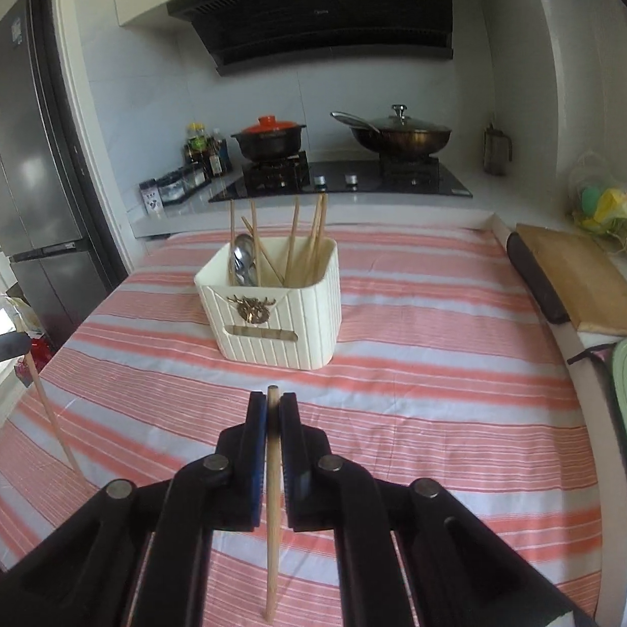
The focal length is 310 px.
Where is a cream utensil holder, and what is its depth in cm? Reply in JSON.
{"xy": [282, 327], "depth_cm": 35.9}
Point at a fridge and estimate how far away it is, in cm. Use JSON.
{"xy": [40, 201], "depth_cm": 87.2}
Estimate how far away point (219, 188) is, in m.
1.022
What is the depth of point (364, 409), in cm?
33.2
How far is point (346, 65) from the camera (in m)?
0.868
